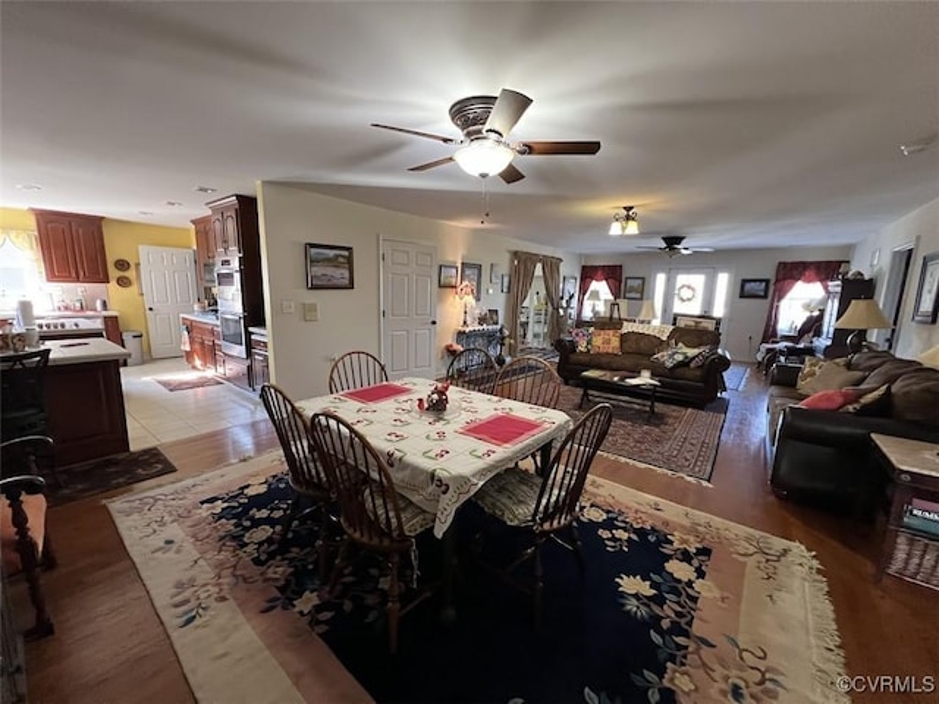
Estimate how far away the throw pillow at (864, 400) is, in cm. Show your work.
Endpoints: (837, 411), (889, 389)
Actual span ≈ 36.6 cm
Apparent span = √((889 − 837)² + (411 − 389)²) = 56 px
Focal length ≈ 370 px
Distance from the camera = focal length × actual span / apparent span = 370 × 36.6 / 56 = 241.8 cm
